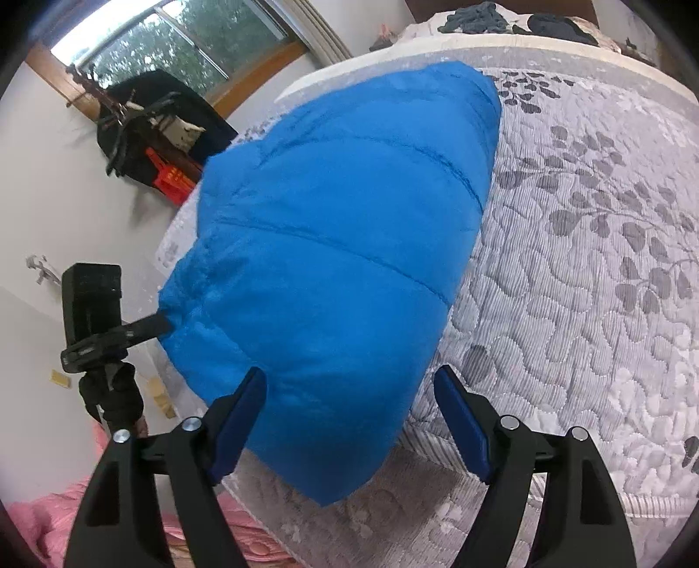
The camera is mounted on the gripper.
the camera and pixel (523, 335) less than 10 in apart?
yes
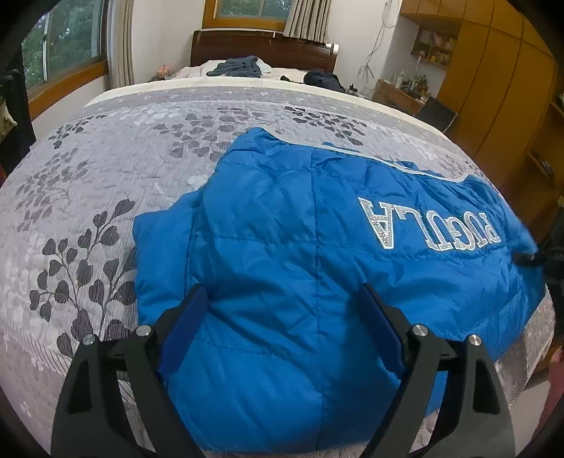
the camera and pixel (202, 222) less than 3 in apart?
no
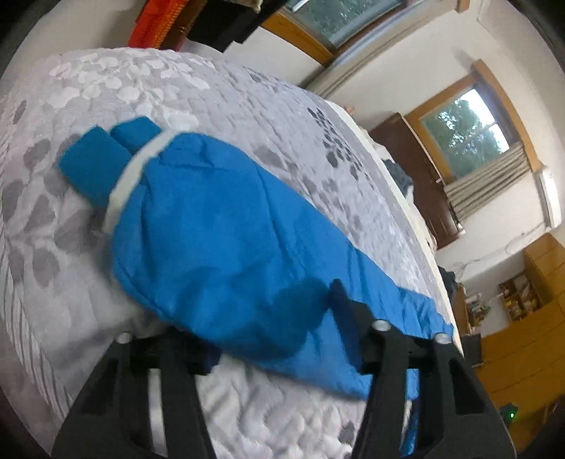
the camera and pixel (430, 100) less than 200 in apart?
yes
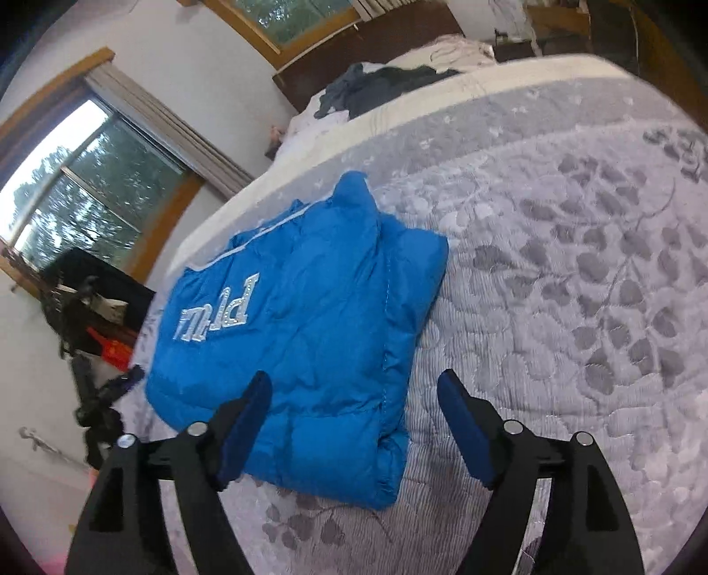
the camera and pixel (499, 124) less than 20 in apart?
yes
